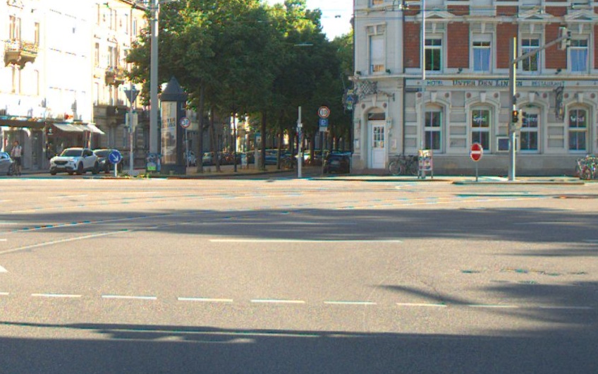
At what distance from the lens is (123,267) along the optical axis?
1302 centimetres

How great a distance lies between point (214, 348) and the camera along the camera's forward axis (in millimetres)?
8159

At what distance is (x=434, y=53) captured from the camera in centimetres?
6489

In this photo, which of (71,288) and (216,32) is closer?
(71,288)

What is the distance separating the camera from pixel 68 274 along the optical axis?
481 inches

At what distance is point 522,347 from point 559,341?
52 centimetres

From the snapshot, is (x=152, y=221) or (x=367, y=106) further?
(x=367, y=106)

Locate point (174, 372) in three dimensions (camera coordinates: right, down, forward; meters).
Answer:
(-0.81, 1.15, 7.40)

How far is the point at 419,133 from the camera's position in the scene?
193 ft

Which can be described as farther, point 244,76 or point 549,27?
point 244,76

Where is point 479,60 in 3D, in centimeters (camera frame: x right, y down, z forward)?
(921, -625, 6004)

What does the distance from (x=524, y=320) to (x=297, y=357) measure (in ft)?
9.51

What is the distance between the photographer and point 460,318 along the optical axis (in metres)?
10.1

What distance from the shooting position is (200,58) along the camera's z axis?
67584 mm

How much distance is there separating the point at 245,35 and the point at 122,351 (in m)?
61.5

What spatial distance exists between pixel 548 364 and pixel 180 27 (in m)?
60.1

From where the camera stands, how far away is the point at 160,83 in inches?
2792

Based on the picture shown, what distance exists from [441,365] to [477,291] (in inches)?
154

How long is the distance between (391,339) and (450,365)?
3.08 ft

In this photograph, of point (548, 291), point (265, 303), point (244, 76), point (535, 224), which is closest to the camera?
point (265, 303)

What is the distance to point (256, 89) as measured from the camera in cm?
7527

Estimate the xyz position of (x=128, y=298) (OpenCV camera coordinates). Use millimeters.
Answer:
(-1567, 987, 10438)

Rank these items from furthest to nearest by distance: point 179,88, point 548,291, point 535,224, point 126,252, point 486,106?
point 179,88, point 486,106, point 535,224, point 126,252, point 548,291
